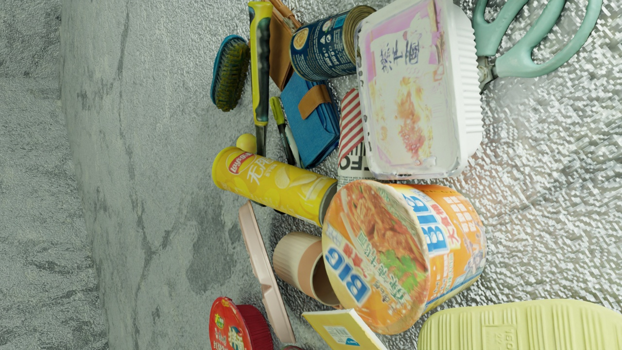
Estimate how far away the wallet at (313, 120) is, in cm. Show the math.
Edges: (294, 72), (323, 161)
True size parallel to the image plane ≈ 13.5 cm
Size in the image = √((323 - 294)² + (161 - 72)²) = 94 px
Focal length ≈ 450 px
Distance from the camera = focal length × true size / size in the image = 450 × 13.5 / 94 = 64.6 cm
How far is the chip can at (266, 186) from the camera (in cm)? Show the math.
Edges: (214, 160), (329, 203)
True size parallel to the image plane ≈ 17.9 cm
Size in the image = √((329 - 214)² + (203 - 160)²) = 123 px
Distance from the camera = focal length × true size / size in the image = 450 × 17.9 / 123 = 65.5 cm
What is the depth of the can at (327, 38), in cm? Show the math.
Edges: (290, 41), (375, 10)
True size parallel to the image plane ≈ 11.2 cm
Size in the image = √((375 - 290)² + (41 - 10)²) = 90 px
Distance from the camera = focal length × true size / size in the image = 450 × 11.2 / 90 = 56.0 cm
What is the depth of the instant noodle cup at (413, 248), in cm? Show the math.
Edges: (322, 253), (486, 253)
True size parallel to the image plane ≈ 17.0 cm
Size in the image = 486 - 322 = 164 px
Distance from the camera = focal length × true size / size in the image = 450 × 17.0 / 164 = 46.6 cm
